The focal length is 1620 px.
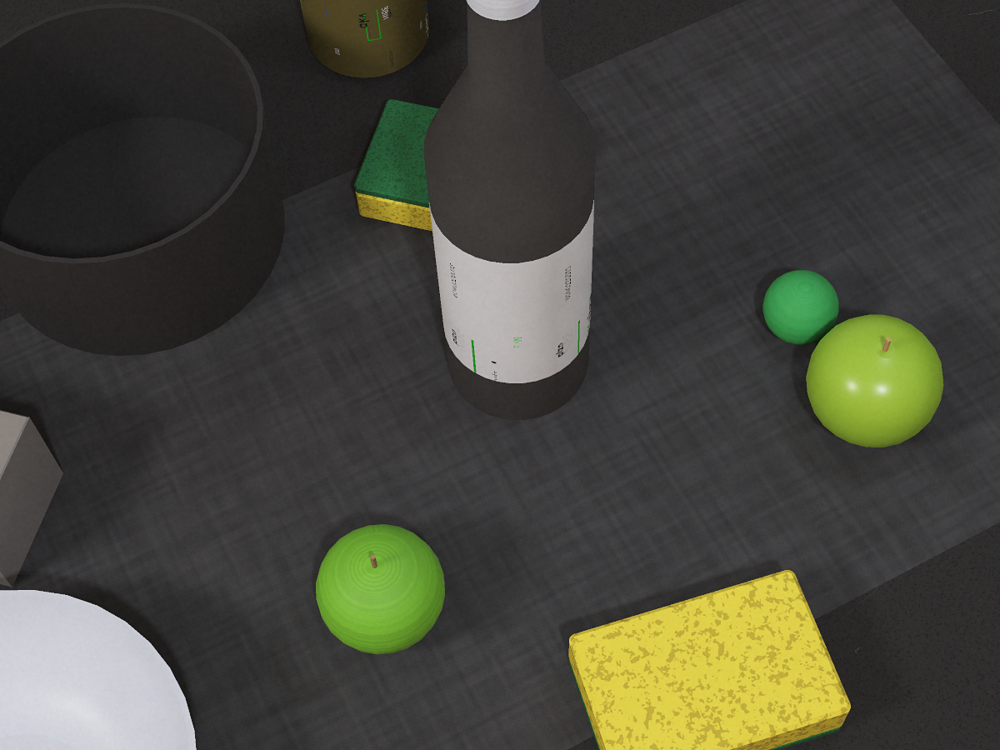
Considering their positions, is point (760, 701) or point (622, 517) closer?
point (760, 701)

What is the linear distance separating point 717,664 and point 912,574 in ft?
0.40

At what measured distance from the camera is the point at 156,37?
901 millimetres

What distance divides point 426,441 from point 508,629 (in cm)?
11.4

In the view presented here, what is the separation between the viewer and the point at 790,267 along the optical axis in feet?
2.95

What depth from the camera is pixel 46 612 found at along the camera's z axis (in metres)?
0.77

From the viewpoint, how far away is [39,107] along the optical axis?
0.92 m

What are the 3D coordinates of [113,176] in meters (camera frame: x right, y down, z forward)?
(-0.224, -0.115, 0.940)

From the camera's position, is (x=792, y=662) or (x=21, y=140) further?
(x=21, y=140)

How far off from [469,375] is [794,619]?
0.672 feet

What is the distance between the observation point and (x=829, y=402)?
808 millimetres

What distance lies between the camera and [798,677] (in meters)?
0.75

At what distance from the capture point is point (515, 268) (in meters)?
0.73

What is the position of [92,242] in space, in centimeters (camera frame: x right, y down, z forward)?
(-23.0, -7.5, 91.7)

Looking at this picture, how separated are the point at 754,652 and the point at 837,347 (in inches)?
6.30

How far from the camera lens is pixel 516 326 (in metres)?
0.77

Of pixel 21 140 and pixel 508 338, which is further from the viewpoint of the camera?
pixel 21 140
